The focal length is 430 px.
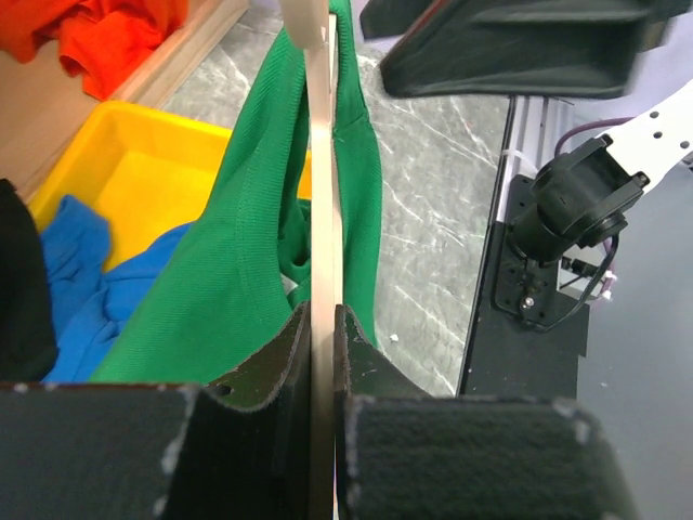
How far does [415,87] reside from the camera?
0.145m

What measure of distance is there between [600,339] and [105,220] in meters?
0.532

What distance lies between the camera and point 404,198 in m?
0.511

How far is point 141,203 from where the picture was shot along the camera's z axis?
44.2cm

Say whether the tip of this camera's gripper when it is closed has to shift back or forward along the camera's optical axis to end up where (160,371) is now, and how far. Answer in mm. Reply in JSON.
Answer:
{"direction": "forward", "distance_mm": 90}

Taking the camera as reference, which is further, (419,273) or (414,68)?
(419,273)

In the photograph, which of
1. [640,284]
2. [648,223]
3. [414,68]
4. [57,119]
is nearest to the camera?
[414,68]

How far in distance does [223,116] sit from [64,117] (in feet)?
0.570

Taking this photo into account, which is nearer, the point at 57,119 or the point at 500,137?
the point at 57,119

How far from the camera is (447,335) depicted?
0.438 meters

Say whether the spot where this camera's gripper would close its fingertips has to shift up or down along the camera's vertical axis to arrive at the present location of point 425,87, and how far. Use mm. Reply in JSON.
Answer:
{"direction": "up", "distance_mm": 78}

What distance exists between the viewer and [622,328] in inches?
18.73

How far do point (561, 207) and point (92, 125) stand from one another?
0.453 m

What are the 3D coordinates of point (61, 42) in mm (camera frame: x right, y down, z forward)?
(-333, -258, 492)

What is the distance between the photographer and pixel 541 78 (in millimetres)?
140

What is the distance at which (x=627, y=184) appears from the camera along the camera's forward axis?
0.360 metres

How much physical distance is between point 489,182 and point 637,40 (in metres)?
0.436

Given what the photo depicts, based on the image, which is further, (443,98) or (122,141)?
(443,98)

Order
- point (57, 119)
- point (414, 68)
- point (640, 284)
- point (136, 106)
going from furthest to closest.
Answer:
1. point (640, 284)
2. point (57, 119)
3. point (136, 106)
4. point (414, 68)

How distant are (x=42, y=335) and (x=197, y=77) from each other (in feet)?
1.223

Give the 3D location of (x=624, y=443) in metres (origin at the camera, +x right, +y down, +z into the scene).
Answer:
(0.276, 0.179, 0.415)

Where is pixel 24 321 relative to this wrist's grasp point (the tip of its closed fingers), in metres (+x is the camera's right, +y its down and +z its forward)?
(-0.234, 0.026, 0.165)

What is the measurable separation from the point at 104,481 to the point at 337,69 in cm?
15.4

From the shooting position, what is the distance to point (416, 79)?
0.470 ft

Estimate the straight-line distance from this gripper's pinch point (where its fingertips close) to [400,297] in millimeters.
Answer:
307

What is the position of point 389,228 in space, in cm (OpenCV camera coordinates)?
(5.1, -4.0, 48.7)

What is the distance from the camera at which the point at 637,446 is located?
41.5cm
